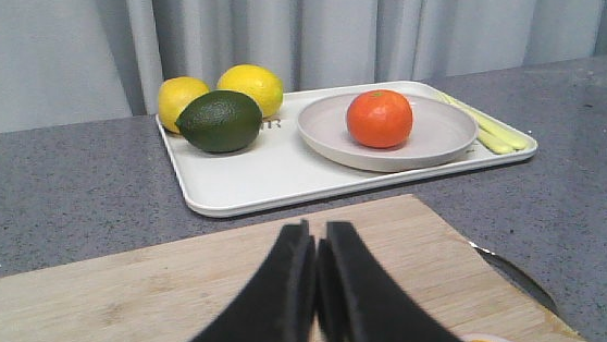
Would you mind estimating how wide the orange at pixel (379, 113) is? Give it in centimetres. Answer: 6.9
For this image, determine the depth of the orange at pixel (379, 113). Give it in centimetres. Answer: 54.3
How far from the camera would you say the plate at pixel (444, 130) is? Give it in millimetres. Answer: 620
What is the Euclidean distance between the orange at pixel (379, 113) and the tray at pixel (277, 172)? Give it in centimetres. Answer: 11.8
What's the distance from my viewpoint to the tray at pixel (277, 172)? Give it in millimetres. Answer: 523
